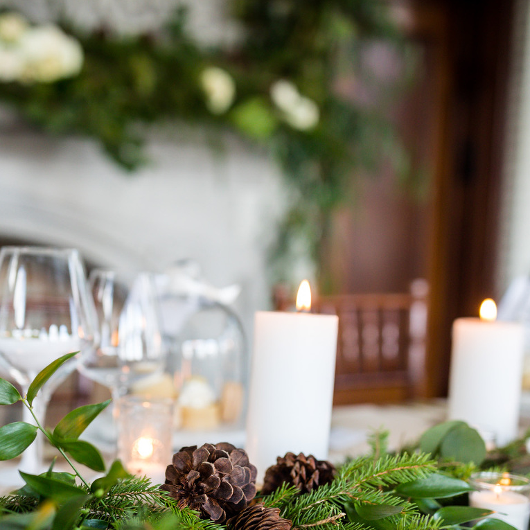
* **the empty stemmed wine glass @ (x=36, y=323) depth from viewpoint:** 97.1 cm
* **sensor-to-spot at (x=200, y=413) distance:** 119.7 cm
* **the spot at (x=19, y=300) range from camera:** 97.1 cm
* **farther of the spot at (x=231, y=346) and the spot at (x=461, y=444):** the spot at (x=231, y=346)
* **d(the empty stemmed wine glass @ (x=36, y=323), the spot at (x=231, y=346)):** 37.2 cm
* **the spot at (x=19, y=300) / the spot at (x=200, y=413) distance:** 30.5 cm
